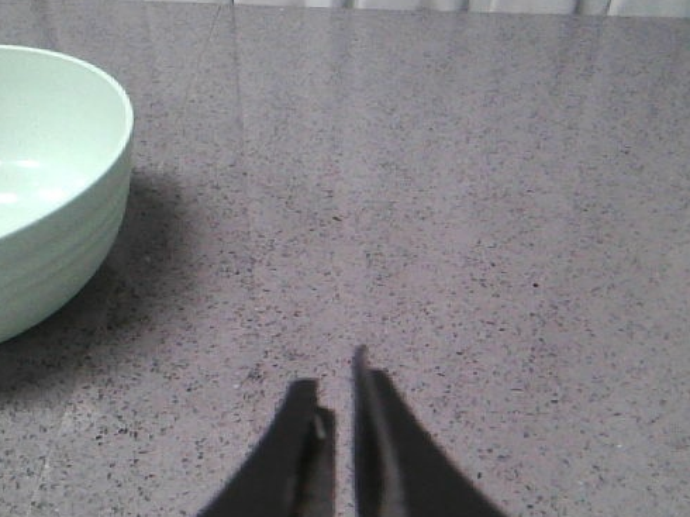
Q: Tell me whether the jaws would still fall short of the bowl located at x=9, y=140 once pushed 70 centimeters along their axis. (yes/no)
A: No.
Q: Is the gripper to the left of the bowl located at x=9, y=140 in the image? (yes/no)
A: No.
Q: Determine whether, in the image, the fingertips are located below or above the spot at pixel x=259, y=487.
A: Above.
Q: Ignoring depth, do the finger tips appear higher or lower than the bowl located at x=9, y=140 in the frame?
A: Lower.
